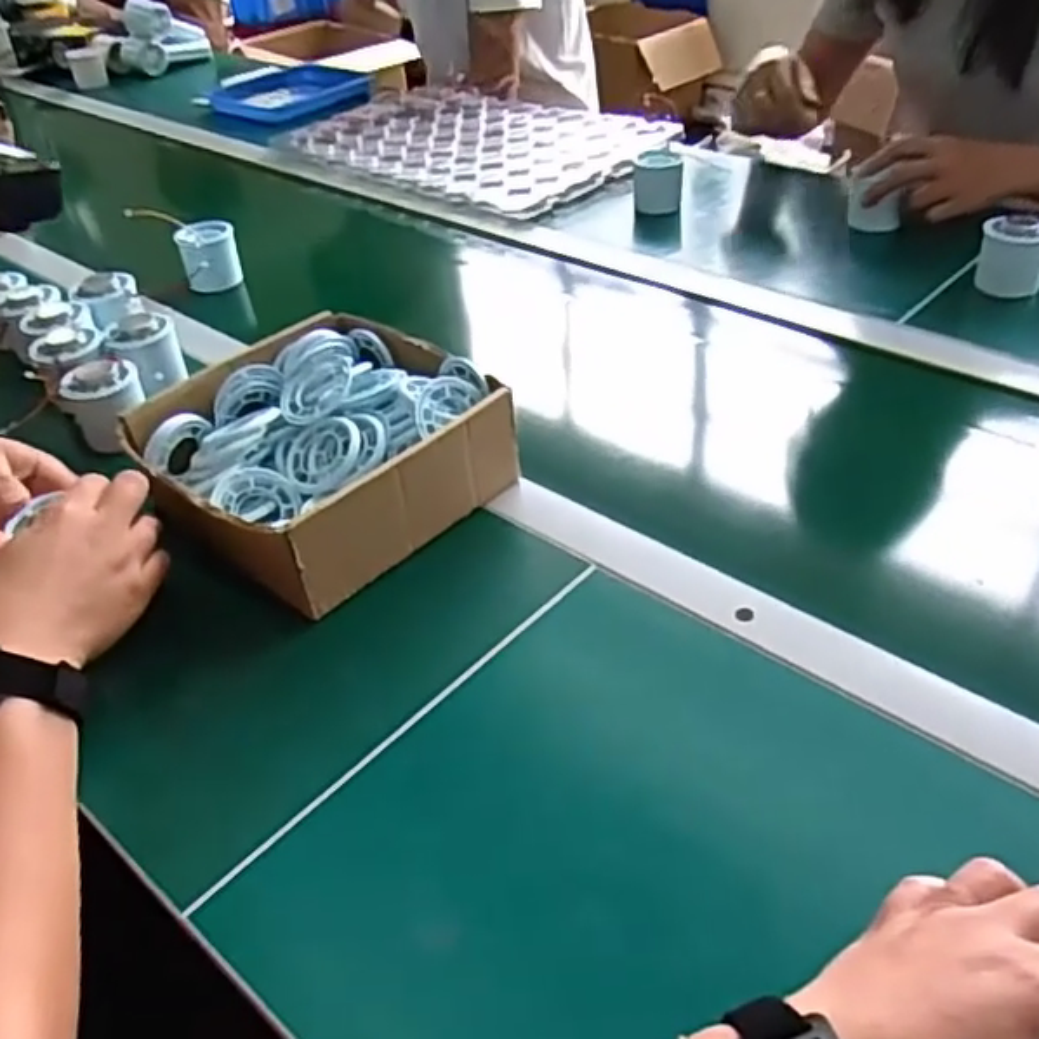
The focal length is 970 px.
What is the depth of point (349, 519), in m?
0.630
